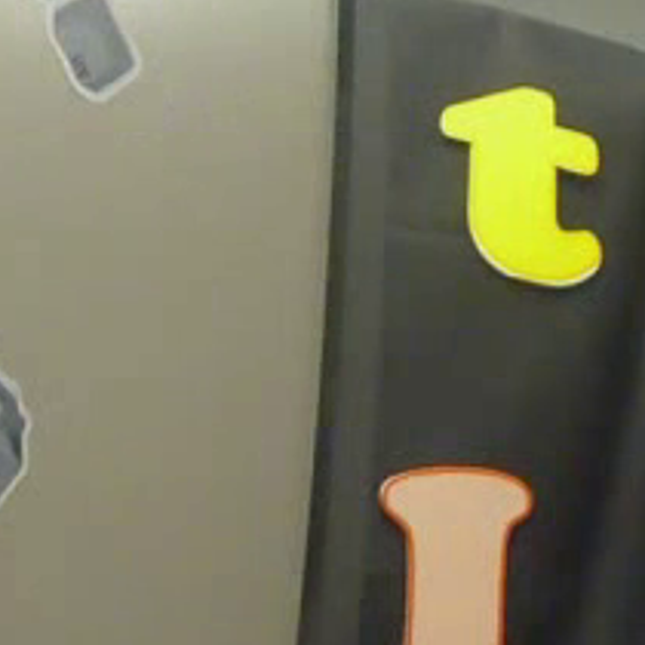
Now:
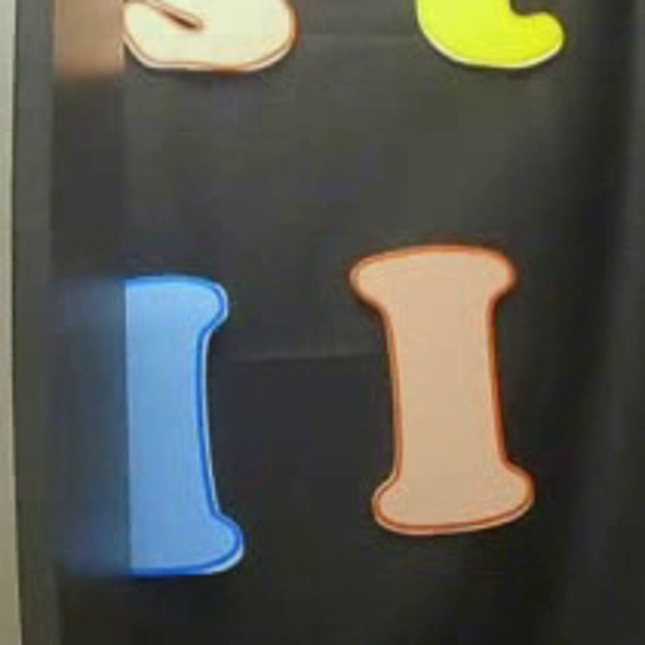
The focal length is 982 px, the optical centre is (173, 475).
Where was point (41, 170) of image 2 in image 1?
[357, 458]
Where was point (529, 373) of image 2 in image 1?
[531, 603]
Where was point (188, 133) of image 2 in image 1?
hidden
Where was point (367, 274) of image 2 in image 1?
[397, 490]
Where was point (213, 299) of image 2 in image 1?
hidden
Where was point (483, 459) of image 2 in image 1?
out of view
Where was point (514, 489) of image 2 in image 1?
out of view
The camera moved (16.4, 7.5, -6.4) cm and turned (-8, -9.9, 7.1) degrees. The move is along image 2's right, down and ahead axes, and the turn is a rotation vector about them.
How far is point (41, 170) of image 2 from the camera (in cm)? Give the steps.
Same point in image 1: (357, 458)
Lens distortion: too large to triangulate
Estimated depth ≈ 36.8 cm
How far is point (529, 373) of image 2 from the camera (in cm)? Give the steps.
Same point in image 1: (531, 603)
Lens distortion: too large to triangulate
Estimated depth ≈ 91.7 cm
